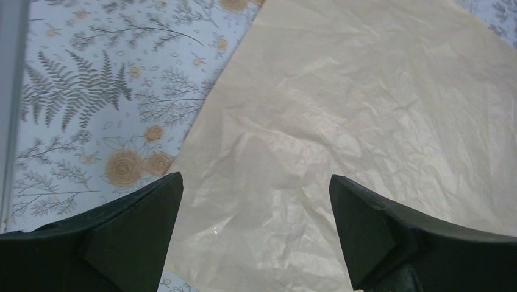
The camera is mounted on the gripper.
Work out how far the gripper fingertips are from the paper at pixel column 363, row 93.
0.280m.

